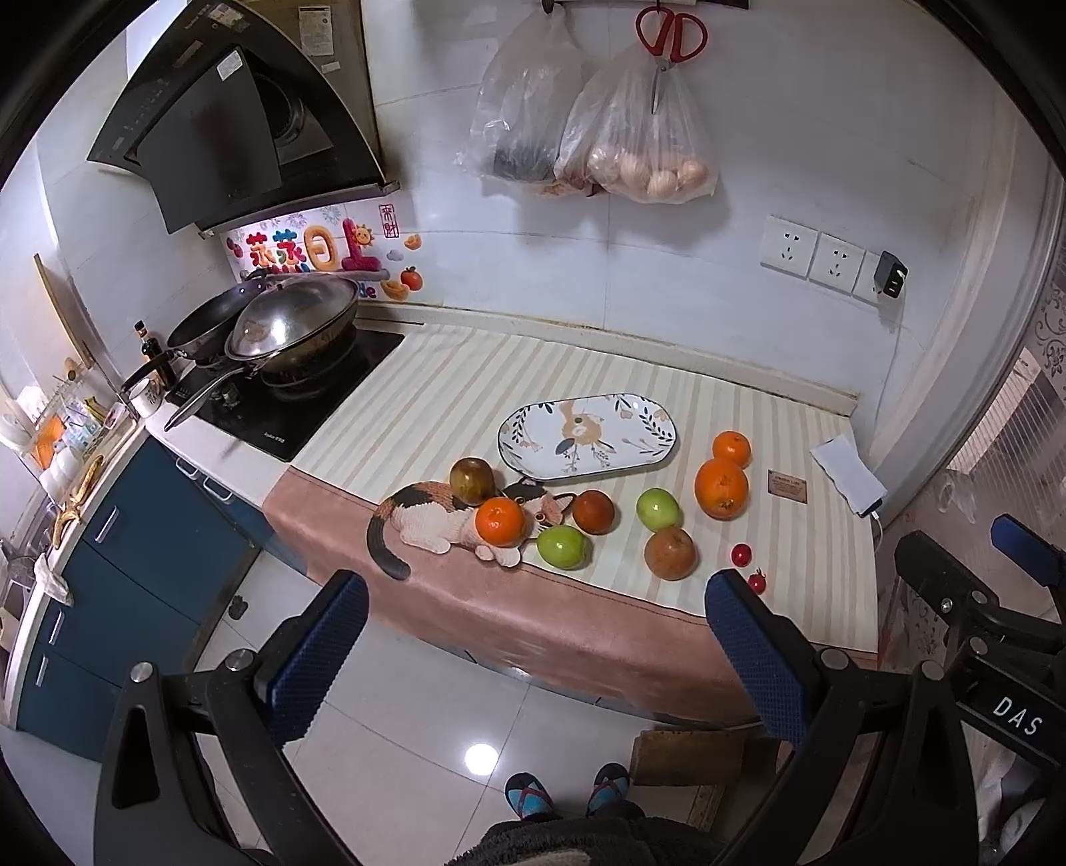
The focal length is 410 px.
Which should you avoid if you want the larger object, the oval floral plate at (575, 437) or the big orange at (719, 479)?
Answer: the big orange
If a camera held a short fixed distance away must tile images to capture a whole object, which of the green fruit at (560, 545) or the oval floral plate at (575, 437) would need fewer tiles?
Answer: the green fruit
